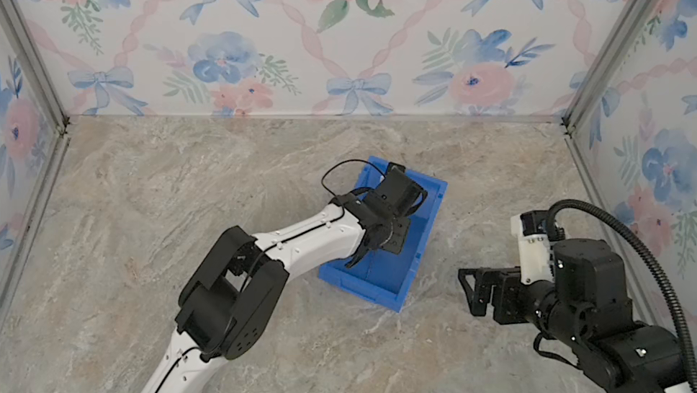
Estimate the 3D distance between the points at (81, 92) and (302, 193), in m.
0.552
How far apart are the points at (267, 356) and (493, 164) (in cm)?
63.1
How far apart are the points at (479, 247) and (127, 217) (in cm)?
68.7
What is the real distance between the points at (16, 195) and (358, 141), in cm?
72.1
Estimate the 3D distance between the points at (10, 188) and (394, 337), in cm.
79.0
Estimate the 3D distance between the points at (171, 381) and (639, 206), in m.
0.937
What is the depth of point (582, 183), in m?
1.118
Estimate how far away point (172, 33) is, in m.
1.089
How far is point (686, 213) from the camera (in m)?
0.917
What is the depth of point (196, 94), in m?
1.209
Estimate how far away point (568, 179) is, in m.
1.123
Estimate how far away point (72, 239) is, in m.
1.032
